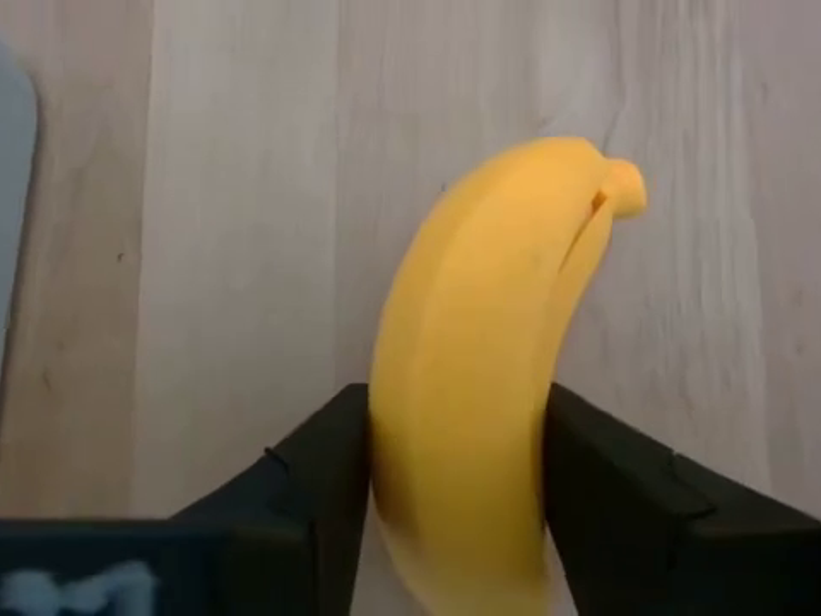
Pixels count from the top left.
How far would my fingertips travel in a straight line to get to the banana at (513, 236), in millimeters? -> 38 mm
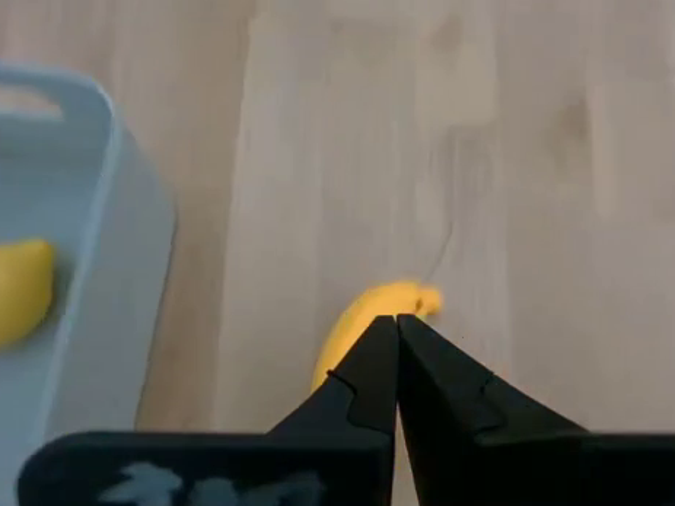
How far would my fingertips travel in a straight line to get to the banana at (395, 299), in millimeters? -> 88 mm
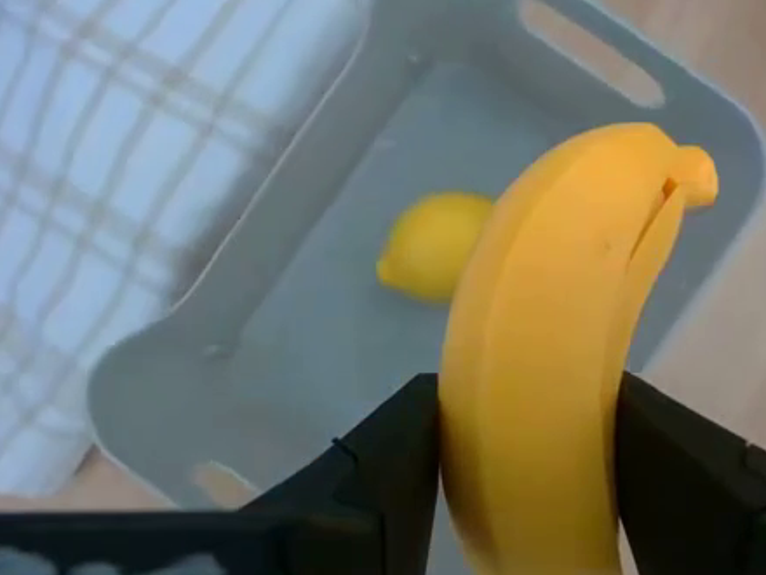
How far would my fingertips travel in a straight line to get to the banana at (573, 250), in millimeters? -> 38 mm
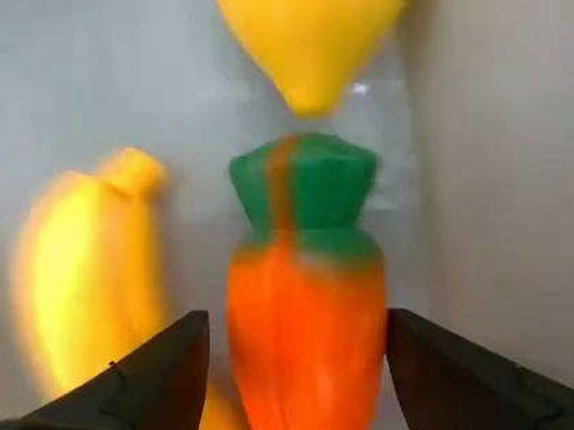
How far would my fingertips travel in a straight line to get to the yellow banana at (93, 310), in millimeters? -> 47 mm
